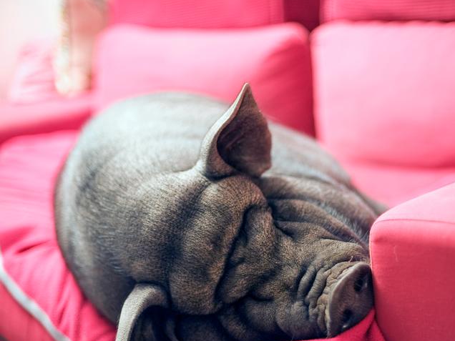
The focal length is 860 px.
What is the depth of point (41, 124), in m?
2.613
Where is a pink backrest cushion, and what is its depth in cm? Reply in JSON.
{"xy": [211, 66], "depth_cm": 226.7}
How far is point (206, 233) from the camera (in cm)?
150.5
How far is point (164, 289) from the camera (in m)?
1.545
